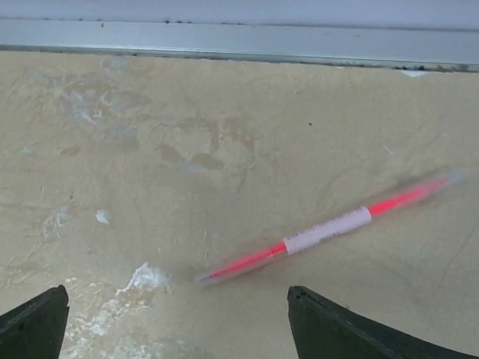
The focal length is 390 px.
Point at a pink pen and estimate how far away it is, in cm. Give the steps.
Pixel: (346, 223)
Edge pixels: (200, 281), (461, 176)
Span in pixels = sqrt((461 - 200)^2 + (281 - 176)^2) = 281 px
Physical span ≈ 15.7 cm
Depth = focal length * physical span / span in pixels = 390 * 15.7 / 281 = 21.8 cm
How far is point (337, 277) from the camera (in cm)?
21.5
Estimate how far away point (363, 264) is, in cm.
21.4
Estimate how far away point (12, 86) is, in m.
0.27
